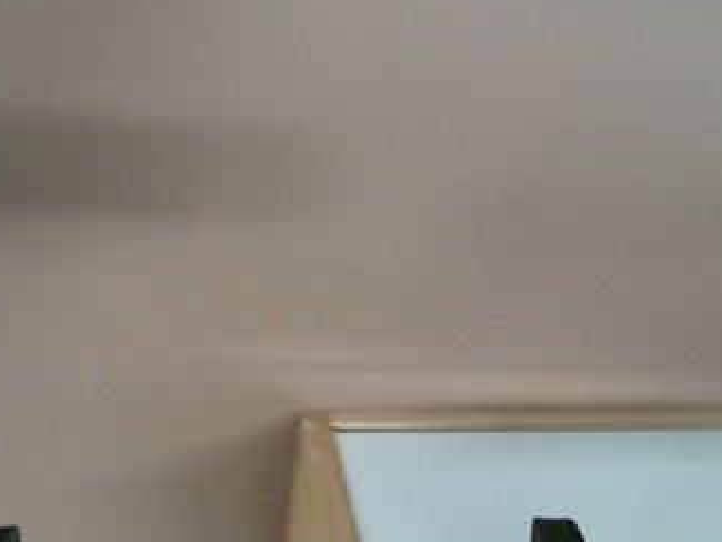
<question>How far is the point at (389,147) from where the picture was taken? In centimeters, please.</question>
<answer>Approximately 35.7 centimeters.</answer>
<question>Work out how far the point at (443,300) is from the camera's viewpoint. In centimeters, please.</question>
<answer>It's about 39.9 centimeters away.</answer>
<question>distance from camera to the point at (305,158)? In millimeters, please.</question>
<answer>It's about 352 millimeters away.</answer>
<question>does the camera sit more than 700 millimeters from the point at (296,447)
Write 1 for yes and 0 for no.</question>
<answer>0</answer>
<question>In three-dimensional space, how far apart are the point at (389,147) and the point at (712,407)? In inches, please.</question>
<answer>I get 9.4 inches.</answer>
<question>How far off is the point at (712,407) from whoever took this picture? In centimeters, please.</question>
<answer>Roughly 46.5 centimeters.</answer>
